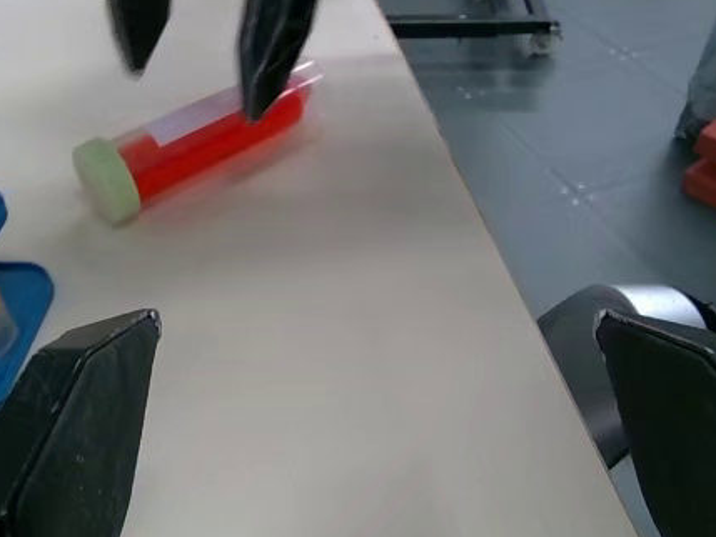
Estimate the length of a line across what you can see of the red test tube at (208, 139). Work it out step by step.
Real size: about 10.6 cm
Opposite edges: (85, 189), (307, 101)
Size in pixels = sqrt((307 - 85)^2 + (189 - 101)^2) = 239 px
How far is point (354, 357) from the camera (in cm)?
21.8
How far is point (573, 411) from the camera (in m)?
0.200
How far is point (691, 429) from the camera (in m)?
0.076
